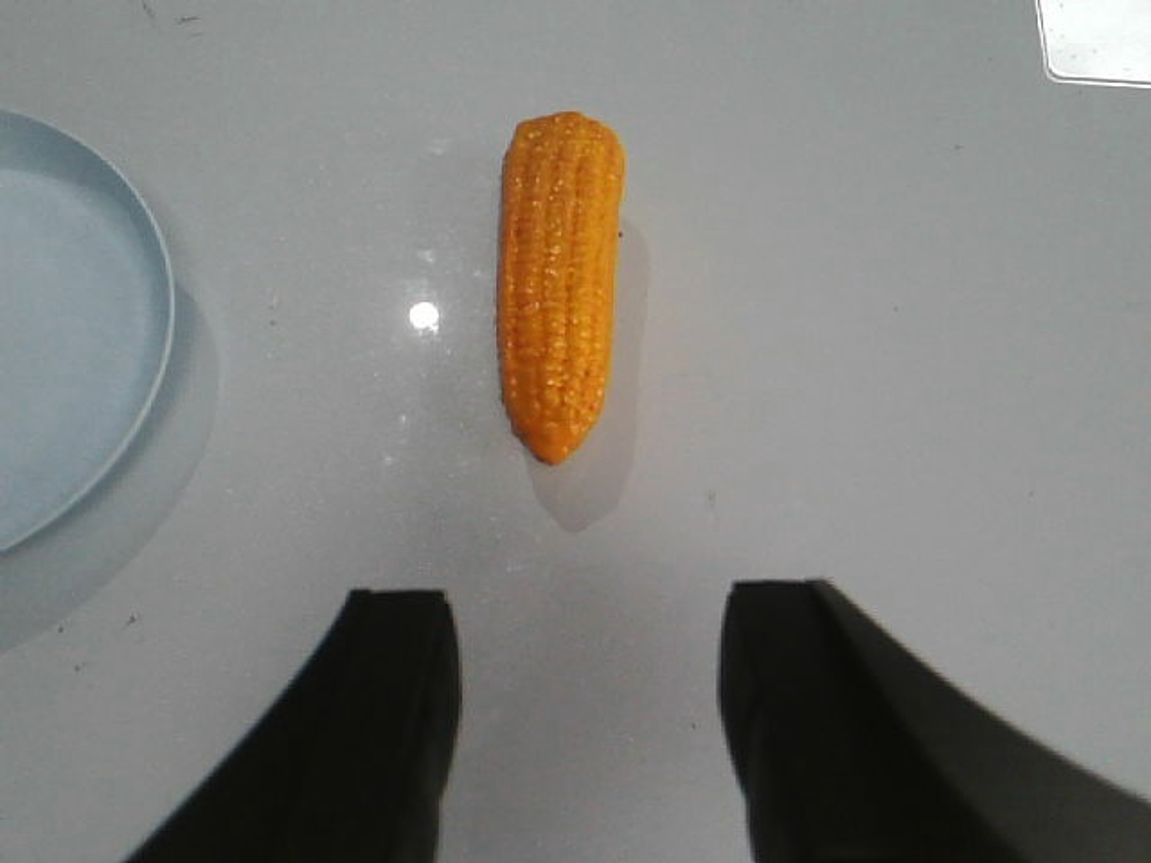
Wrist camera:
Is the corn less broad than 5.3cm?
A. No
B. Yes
B.
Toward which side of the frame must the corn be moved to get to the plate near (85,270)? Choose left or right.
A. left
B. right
A.
